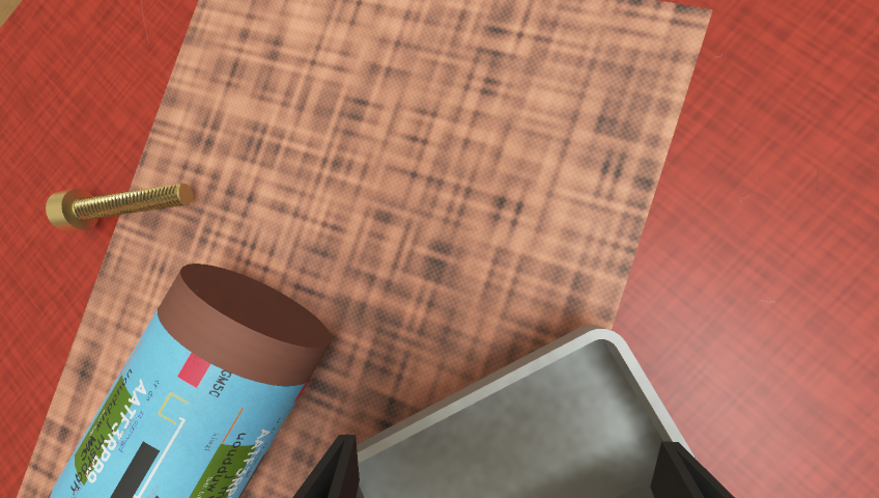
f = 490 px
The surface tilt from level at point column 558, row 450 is 0°.
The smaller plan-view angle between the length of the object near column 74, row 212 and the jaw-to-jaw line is 5°.
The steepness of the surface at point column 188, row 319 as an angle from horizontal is 6°.
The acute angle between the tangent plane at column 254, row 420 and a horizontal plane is 65°.
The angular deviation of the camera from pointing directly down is 14°.
